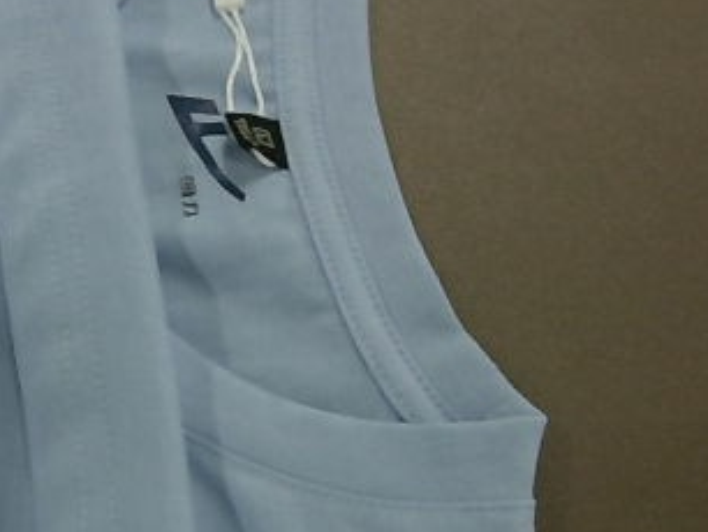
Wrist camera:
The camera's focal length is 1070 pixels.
Pixel column 688, row 278: less than 5in from camera?
[A] Yes
[B] No
B
i need the depth for pixel column 637, row 144
[A] 5.5in
[B] 10.8in
B
distance camera pixel column 112, row 318
[A] 2.2in
[B] 9.5in
[C] 3.5in
[D] 5.8in
B
how far is pixel column 556, row 195 from pixel column 688, row 278 in real life
[A] 1.4in
[B] 0.7in
A
How far off is pixel column 556, row 195 from whoever took this picture?
[A] 10.5in
[B] 2.6in
[C] 5.2in
[D] 21.2in
A
Range to pixel column 70, row 260?
[A] 20.2in
[B] 9.7in
B
What's the distance from my viewpoint to pixel column 581, row 452?
[A] 14.4in
[B] 9.4in
B
Estimate the distance between the camera and pixel column 355, row 357.
[A] 2.7in
[B] 9.6in
[C] 5.0in
B
